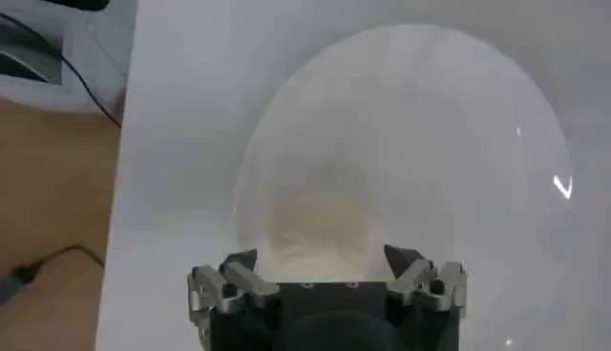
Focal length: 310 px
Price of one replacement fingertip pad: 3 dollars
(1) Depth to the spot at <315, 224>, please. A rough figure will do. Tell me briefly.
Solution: 0.27 meters, roughly.
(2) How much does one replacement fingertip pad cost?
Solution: 3 dollars
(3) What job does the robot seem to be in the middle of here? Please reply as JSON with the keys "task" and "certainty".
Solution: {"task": "positioning an open gripper over a pale round object on a white table, perhaps to handle something there", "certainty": "low"}
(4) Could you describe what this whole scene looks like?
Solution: A black and grey gripper reaches in from the bottom edge over a shiny, pale round object on a white table, with a faint yellowish patch in front of the fingers. To the left, past the table's edge, there is a brown floor with dark cables and some pale equipment. The picture is a little blurry.
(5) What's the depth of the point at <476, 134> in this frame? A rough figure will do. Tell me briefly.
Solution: It's about 0.28 meters away.
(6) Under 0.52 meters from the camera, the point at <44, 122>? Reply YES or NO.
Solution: NO
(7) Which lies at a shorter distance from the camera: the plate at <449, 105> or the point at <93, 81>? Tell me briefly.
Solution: The plate at <449, 105>, it seems.
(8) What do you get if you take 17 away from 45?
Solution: 28
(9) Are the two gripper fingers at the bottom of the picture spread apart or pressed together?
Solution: The two gripper fingers are spread apart, with a clear gap between them.
